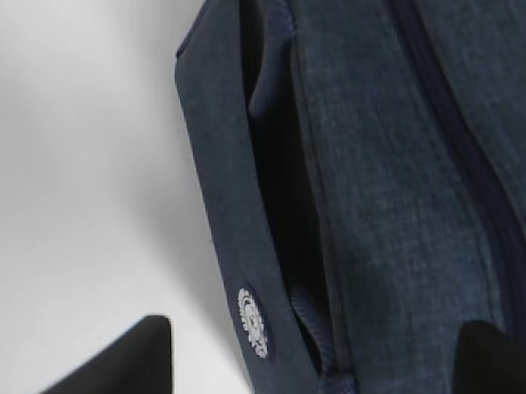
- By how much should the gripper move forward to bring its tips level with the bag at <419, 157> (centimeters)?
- 3.3 cm forward.
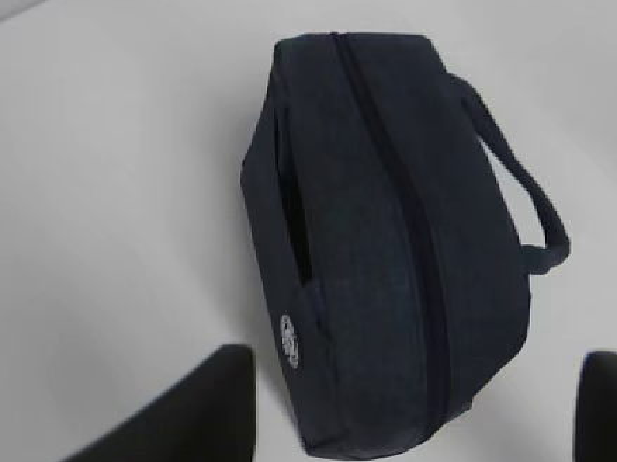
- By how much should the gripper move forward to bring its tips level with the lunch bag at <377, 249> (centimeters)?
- 18.4 cm forward.
